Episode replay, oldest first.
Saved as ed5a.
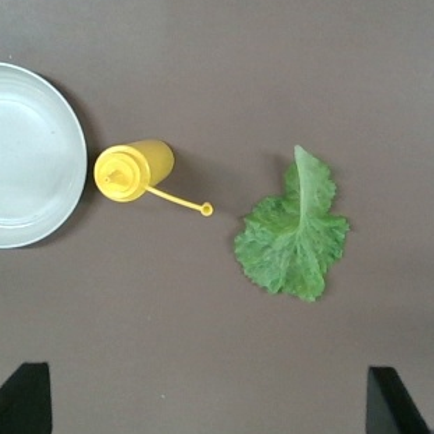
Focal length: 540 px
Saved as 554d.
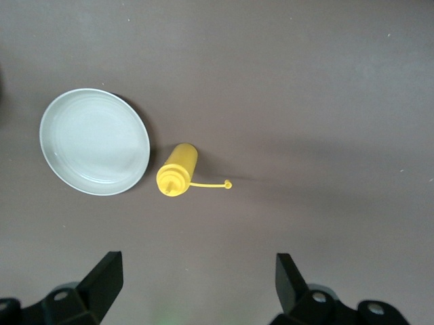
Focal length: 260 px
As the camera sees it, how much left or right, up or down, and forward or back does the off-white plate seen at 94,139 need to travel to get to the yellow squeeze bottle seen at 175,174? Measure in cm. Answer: 17.3 cm right / 6.0 cm down / 13.2 cm back
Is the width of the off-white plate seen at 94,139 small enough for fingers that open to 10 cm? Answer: nope
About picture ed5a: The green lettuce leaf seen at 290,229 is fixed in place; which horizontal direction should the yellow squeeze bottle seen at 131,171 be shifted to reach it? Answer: right
